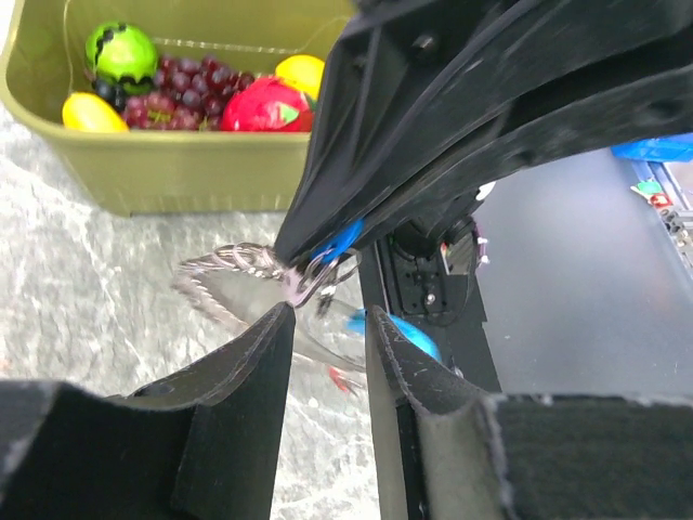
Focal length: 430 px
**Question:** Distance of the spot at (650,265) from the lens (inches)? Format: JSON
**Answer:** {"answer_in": 25.5}

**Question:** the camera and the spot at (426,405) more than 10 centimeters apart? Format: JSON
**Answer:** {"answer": false}

